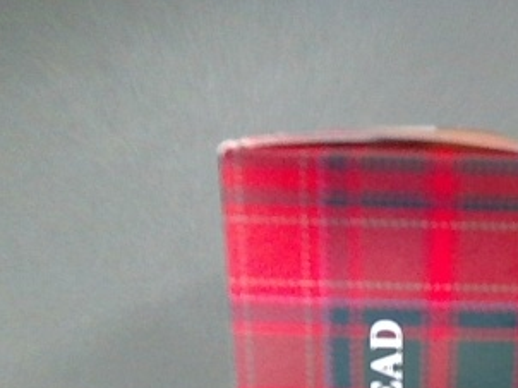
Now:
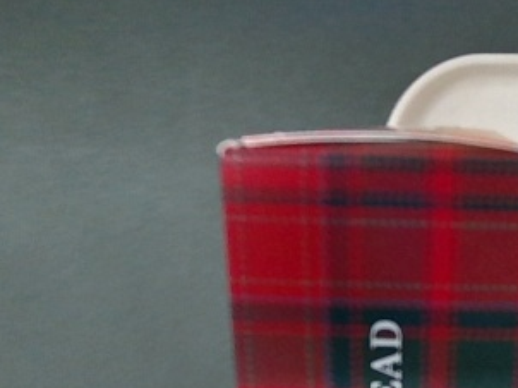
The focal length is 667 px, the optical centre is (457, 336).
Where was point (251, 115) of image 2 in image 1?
out of view
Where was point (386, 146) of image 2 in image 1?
moved
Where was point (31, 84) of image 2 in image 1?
out of view
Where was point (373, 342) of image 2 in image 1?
moved
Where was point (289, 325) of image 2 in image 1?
moved
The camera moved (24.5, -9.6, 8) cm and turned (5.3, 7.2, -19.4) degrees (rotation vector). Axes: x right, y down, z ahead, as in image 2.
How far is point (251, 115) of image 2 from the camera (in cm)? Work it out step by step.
Match in image 1: out of view, so can't triangulate
Estimated depth ~ 22.7 cm
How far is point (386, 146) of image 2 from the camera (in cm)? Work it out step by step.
Match in image 1: it moved, so can't triangulate
Estimated depth ~ 8.0 cm
